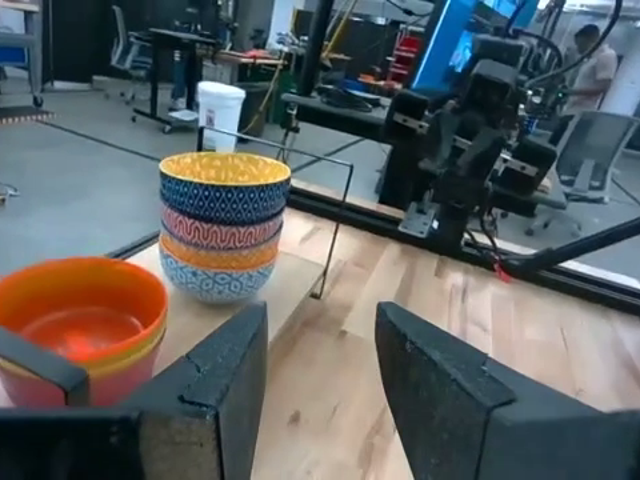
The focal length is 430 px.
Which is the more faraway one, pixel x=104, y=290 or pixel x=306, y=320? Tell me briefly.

pixel x=306, y=320

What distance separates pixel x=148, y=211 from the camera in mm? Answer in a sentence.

The camera is 2807mm from pixel x=148, y=211.

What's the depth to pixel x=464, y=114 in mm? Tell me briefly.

Somewhere near 500mm.

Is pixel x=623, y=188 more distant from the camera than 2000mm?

Yes.

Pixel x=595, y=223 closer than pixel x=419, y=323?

No.

